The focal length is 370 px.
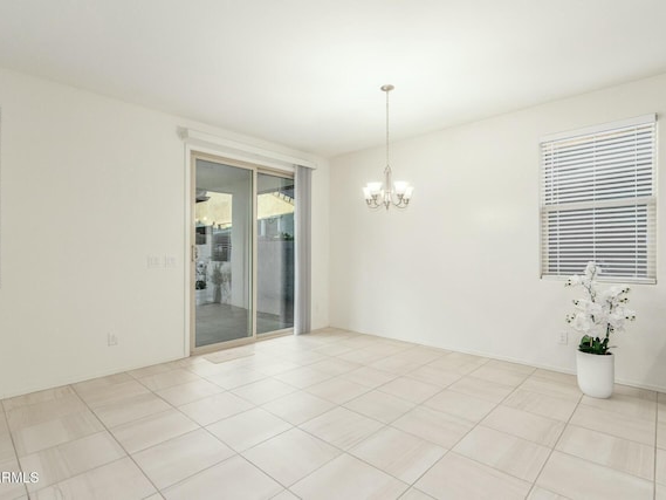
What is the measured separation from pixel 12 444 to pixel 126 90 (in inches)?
114

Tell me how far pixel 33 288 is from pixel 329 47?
3132 millimetres

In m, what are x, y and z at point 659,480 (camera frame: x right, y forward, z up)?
(1.73, 1.96, -1.22)

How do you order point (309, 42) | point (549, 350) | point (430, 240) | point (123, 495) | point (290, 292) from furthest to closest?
point (290, 292), point (430, 240), point (549, 350), point (309, 42), point (123, 495)

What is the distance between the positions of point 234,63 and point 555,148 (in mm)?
3184

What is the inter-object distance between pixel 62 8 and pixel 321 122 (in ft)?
8.23

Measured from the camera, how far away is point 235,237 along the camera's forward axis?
4.76 meters

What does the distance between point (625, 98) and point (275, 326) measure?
467cm

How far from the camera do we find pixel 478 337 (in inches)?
166

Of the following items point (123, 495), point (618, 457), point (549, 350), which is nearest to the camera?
point (123, 495)

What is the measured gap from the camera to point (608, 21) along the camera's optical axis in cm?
240

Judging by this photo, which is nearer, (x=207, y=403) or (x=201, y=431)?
(x=201, y=431)

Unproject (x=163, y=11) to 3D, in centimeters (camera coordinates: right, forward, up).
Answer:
(-106, 228, 149)

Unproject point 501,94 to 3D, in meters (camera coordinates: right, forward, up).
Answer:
(1.60, 3.49, 1.48)

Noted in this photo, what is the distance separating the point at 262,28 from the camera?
97.0 inches

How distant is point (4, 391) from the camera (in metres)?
2.93

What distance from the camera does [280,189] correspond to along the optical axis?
5.32 meters

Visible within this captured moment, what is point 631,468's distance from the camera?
2.06 meters

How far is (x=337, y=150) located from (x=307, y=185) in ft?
2.24

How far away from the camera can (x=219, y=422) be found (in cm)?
260

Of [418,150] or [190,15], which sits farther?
[418,150]

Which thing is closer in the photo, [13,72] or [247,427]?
[247,427]

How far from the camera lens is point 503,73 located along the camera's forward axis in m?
3.08
